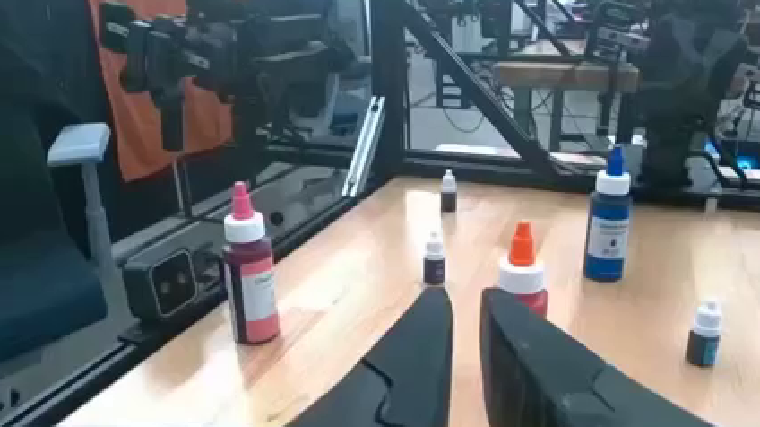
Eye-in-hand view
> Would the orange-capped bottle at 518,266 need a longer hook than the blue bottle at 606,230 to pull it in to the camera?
no
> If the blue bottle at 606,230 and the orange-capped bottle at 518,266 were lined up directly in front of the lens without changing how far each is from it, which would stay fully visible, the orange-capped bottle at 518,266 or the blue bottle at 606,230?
the orange-capped bottle
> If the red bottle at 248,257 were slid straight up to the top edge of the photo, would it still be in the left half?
yes
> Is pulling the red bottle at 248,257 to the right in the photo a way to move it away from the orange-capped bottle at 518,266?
no
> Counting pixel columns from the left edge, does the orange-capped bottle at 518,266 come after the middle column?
yes
